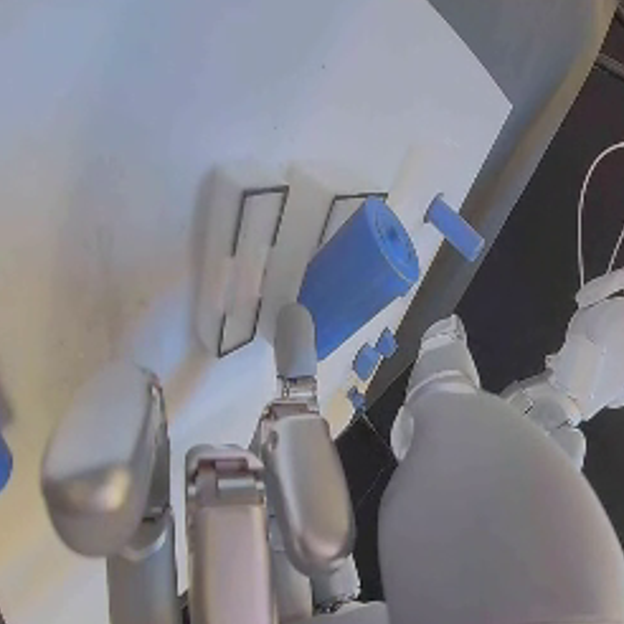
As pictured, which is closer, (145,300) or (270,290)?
(145,300)

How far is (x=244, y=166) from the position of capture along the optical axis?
0.10m

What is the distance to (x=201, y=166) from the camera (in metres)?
0.09

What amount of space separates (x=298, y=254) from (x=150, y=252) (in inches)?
2.02

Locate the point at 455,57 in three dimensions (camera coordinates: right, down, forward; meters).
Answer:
(0.066, -0.107, 0.150)

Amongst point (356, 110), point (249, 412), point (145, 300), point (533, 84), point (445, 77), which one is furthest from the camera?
point (533, 84)

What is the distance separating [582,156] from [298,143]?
660 mm

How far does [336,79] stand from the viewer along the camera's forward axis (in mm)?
110

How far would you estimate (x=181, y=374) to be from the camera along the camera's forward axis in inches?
5.21

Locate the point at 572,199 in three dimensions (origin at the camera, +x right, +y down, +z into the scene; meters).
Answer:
(0.480, -0.200, 0.531)

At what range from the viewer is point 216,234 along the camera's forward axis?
4.12 inches

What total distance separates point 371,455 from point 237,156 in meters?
1.00

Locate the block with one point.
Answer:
[358,275]

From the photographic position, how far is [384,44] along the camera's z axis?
11.5 cm

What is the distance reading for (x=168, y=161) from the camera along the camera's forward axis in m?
0.08

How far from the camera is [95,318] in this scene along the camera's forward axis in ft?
0.29

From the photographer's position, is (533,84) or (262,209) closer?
(262,209)

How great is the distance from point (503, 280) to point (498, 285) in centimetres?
1.4
